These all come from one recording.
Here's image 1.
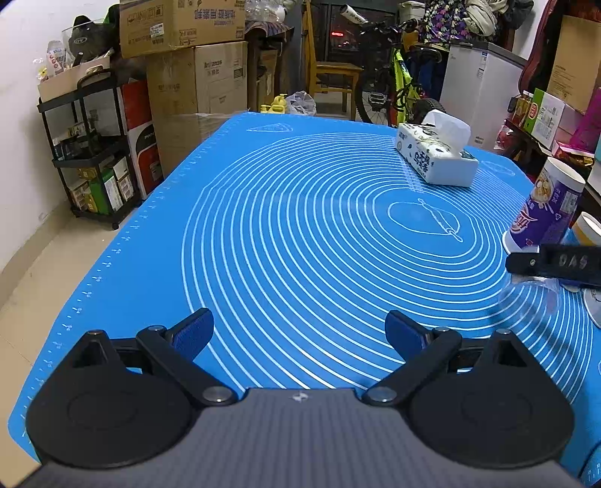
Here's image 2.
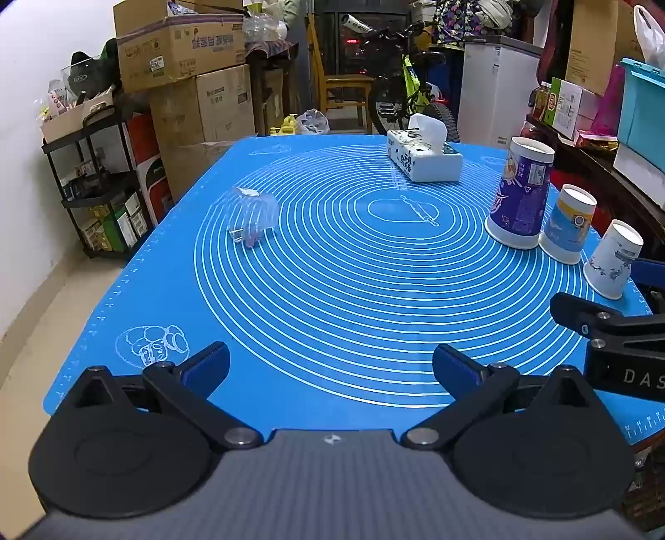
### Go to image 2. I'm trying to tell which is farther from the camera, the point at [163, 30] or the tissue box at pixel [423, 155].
the point at [163, 30]

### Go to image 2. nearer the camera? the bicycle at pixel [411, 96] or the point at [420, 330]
the point at [420, 330]

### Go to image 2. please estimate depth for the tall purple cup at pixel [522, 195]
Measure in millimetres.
302 millimeters

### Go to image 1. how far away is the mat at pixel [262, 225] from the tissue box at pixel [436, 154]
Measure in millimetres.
260 millimeters

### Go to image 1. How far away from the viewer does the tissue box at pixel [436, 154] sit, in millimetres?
346 millimeters

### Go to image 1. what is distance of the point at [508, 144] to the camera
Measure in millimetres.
1013 millimeters

